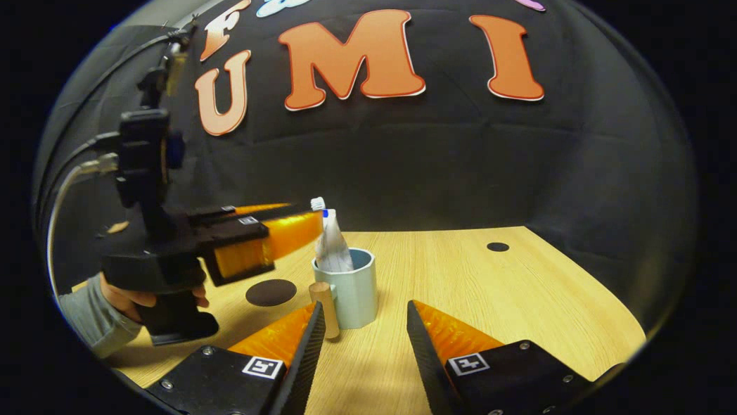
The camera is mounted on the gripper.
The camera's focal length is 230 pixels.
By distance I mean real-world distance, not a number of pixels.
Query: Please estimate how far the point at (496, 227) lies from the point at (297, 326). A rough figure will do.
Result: 590 millimeters
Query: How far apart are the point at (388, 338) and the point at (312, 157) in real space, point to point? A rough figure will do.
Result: 504 millimeters
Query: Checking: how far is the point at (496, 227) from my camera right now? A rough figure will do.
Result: 549 millimeters
